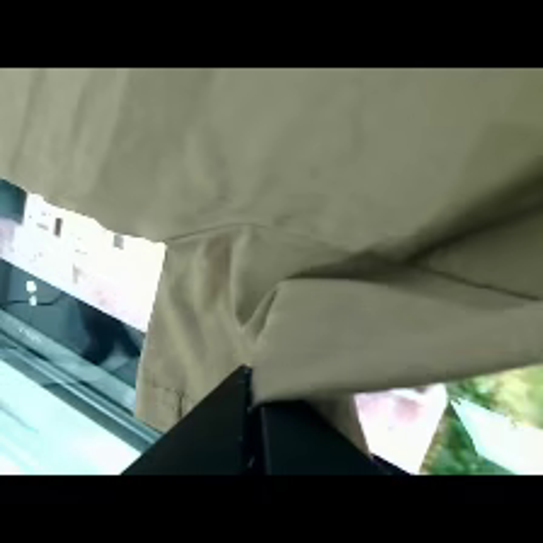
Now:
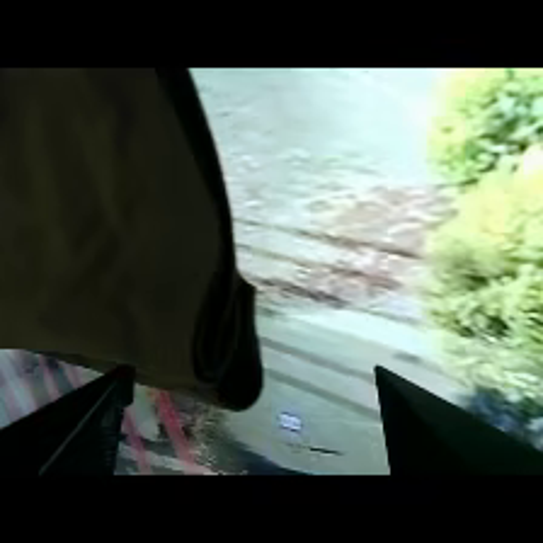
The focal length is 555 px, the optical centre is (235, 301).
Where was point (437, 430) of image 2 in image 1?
on the gripper
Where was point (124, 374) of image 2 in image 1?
on the gripper
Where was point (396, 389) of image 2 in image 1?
on the gripper
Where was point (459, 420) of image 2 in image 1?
on the gripper
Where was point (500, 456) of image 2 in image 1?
on the gripper
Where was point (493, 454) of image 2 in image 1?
on the gripper
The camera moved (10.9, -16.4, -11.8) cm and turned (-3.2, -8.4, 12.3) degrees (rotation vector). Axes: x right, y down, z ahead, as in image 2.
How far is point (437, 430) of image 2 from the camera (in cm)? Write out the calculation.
In image 1: it moves with the camera, so can't triangulate
Depth ~ 12.3 cm
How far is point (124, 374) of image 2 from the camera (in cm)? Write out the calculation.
In image 1: it moves with the camera, so can't triangulate
Depth ~ 16.2 cm
